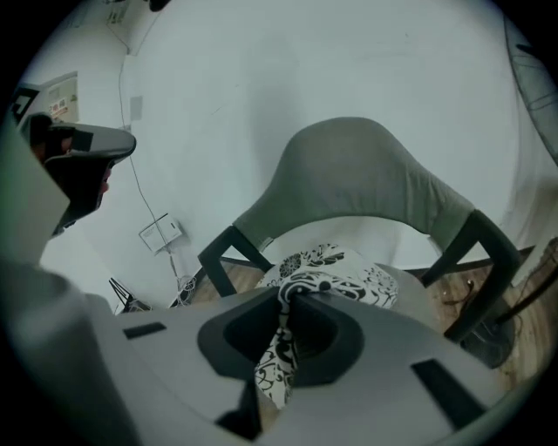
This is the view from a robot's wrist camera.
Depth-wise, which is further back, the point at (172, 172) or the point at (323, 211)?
the point at (172, 172)

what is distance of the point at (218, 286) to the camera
10.4 inches

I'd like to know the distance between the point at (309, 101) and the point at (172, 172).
36.6 inches

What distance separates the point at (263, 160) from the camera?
19.3 inches

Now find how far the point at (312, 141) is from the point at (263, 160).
9.1 inches

